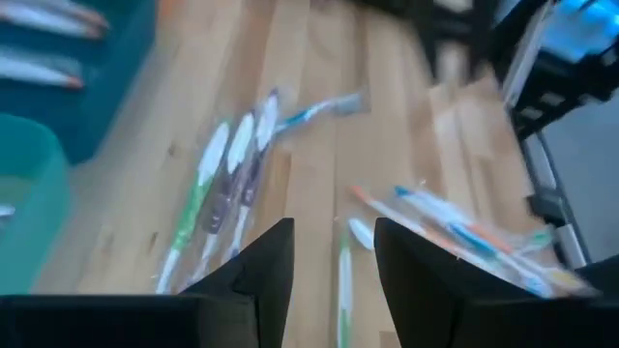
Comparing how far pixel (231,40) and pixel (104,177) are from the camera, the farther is pixel (231,40).
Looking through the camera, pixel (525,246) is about 336 mm away.
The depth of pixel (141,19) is 248 mm.
